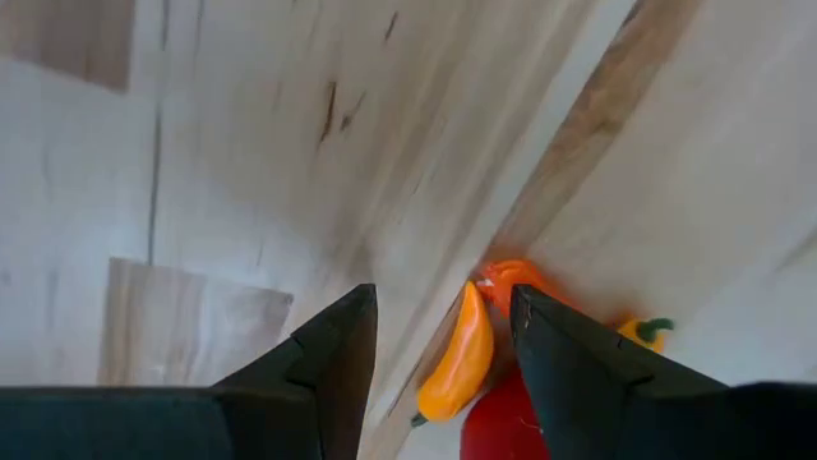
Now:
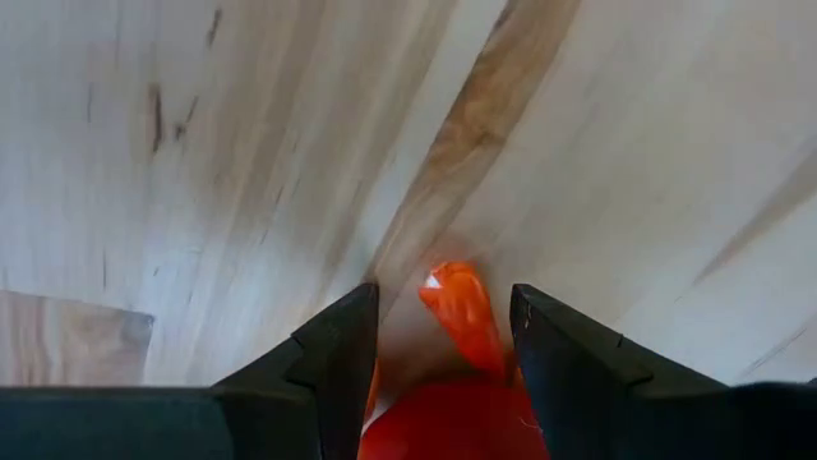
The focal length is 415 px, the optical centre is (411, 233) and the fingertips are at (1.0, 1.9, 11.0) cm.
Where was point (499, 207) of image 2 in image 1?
[606, 192]
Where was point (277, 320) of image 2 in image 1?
[398, 302]
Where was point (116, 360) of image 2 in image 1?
[255, 337]
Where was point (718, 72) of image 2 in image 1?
out of view
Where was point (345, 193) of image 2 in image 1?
[476, 178]
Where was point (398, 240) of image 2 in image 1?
[516, 224]
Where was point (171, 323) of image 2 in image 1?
[306, 304]
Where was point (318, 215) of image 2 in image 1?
[449, 200]
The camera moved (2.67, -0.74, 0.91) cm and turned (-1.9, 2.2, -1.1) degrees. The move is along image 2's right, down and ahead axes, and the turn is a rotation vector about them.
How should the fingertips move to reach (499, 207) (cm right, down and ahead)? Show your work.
Match in image 1: (606, 192)
Lens distortion: small
Without the rotation = (606, 192) rotated by (1.9, -2.2, 1.1) degrees = (588, 182)
Disparity in x = 588 - 499 = 89 px
Pixels from centre = 588 - 411 = 177 px
Depth = (focal length · move right - pixels from centre · move ahead) / disparity = (415 · 2.67 - 177 · 0.91) / 89 = (1108.05 - 161.07) / 89 = 946.98 / 89 = 10.6 cm
Right of the camera = (x - centre x) · depth / focal length = (499 - 411) · 10.6 / 415 = 2.2 cm
Down from the camera = (y - centre y) · depth / focal length = (207 - 233) · 10.6 / 415 = -0.7 cm
Offset = (right, down, depth) - fingertips = (2.2, -0.7, 10.6) - (1.0, 1.9, 11.0) = (1.2, -2.6, -0.4) cm
Would closing now pinch that exact spot? no
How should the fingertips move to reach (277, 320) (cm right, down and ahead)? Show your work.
Match in image 1: (398, 302)
Lens distortion: small
Without the rotation = (398, 302) rotated by (1.9, -2.2, 1.1) degrees = (381, 288)
Disparity in x = 381 - 277 = 104 px
Pixels from centre = 381 - 411 = -30 px
Depth = (focal length · move right - pixels from centre · move ahead) / disparity = (415 · 2.67 - (-30) · 0.91) / 104 = (1108.05 - (-27.3)) / 104 = 1135.35 / 104 = 10.9 cm
Right of the camera = (x - centre x) · depth / focal length = (277 - 411) · 10.9 / 415 = -3.5 cm
Down from the camera = (y - centre y) · depth / focal length = (320 - 233) · 10.9 / 415 = 2.3 cm
Offset = (right, down, depth) - fingertips = (-3.5, 2.3, 10.9) - (1.0, 1.9, 11.0) = (-4.5, 0.4, -0.1) cm
Would closing now pinch that exact spot? maybe
